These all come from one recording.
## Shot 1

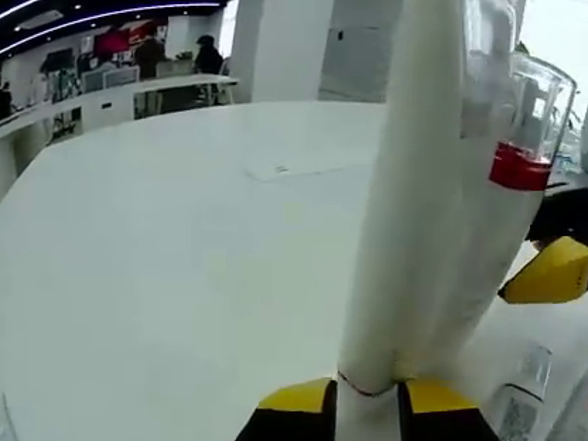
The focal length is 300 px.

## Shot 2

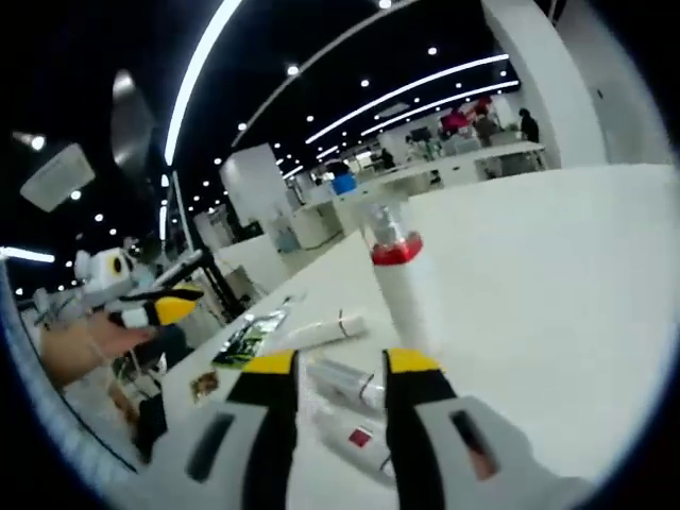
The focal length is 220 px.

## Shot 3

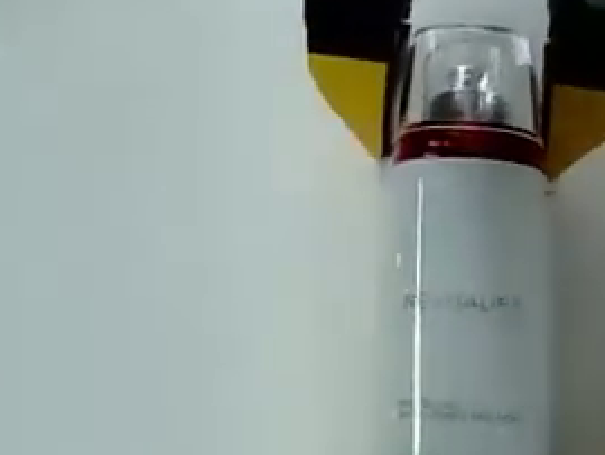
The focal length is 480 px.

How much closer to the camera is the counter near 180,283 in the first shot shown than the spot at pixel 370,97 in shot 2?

149.1 inches

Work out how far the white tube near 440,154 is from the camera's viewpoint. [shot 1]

2.4 inches

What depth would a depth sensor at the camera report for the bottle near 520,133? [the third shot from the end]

2.8 inches

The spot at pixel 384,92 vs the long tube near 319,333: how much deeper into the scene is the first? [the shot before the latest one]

138.4 inches

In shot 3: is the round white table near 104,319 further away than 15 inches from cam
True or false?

False

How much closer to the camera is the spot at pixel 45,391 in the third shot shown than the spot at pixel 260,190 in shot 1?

7.4 inches

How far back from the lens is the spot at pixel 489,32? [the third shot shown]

4.6 inches

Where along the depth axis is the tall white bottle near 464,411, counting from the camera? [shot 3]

3.2 inches

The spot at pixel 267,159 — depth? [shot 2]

179.8 inches

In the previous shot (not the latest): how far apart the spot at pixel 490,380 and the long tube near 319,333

8.8 inches

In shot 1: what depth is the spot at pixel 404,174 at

2.6 inches

